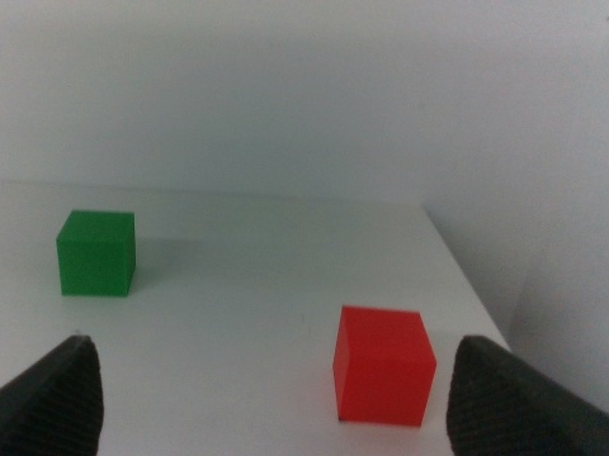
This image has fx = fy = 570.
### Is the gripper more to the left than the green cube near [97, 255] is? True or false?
false

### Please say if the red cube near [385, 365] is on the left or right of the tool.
Pretty sure it's right.

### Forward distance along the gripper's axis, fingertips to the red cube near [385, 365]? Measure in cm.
Something like 18.4 cm.

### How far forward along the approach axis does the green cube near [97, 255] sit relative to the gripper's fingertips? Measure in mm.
302 mm from the fingertips.

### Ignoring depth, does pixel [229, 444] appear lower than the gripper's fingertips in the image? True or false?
True.

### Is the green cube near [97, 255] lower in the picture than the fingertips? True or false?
False.

